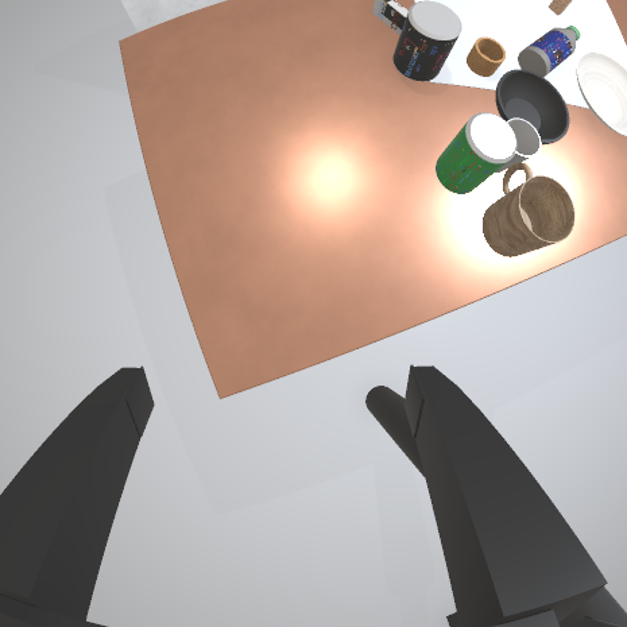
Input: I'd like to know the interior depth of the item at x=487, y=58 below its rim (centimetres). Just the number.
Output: 4
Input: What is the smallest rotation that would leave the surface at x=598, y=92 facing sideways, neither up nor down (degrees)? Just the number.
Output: 90
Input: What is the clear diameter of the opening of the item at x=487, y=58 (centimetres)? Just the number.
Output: 4
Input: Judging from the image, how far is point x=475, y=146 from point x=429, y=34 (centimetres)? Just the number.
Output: 17
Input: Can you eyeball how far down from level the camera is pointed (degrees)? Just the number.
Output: 87
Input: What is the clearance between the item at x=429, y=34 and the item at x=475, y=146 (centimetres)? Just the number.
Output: 12
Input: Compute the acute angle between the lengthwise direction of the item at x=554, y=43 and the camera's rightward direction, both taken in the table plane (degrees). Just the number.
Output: 42
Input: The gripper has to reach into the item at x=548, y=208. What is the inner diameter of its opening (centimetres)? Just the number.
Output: 8
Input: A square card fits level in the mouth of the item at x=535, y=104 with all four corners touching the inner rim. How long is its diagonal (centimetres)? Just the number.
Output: 12
